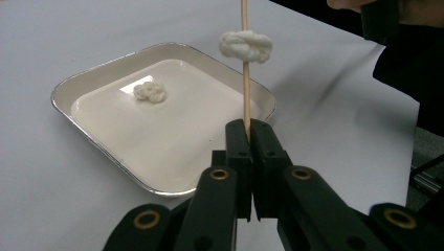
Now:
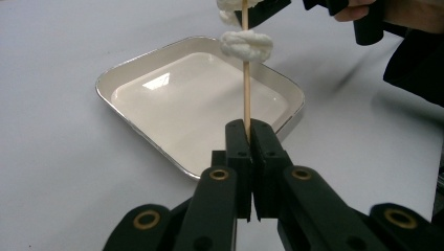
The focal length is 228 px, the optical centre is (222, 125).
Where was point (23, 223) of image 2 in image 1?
out of view
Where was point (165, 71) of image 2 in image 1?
[133, 79]
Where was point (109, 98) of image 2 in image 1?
[68, 110]
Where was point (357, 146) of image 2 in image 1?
[332, 152]
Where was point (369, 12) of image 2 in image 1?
moved
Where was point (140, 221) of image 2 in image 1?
on the gripper
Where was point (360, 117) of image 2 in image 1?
[334, 122]
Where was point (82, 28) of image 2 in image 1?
[42, 34]
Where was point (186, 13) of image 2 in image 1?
[159, 18]
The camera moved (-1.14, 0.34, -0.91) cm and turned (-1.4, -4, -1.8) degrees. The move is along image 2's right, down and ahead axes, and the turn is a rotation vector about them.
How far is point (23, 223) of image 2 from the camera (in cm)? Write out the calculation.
Same point in image 1: out of view, so can't triangulate
Depth by eye ≈ 13.0 cm
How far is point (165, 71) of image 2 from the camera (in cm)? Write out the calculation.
Same point in image 1: (133, 79)
Lens distortion: small
Without the rotation = (133, 79) rotated by (1.4, 4, 1.8) degrees = (152, 72)
Disparity in x = 152 − 165 = -13 px
Pixels from centre = 152 − 222 = -70 px
Depth = (focal length × move right − pixels from centre × move ahead) ÷ disparity = (228 × (-1.14) − (-70) × (-0.91)) ÷ (-13) = (-259.92 − 63.7) ÷ (-13) = -323.62 ÷ (-13) = 24.9 cm
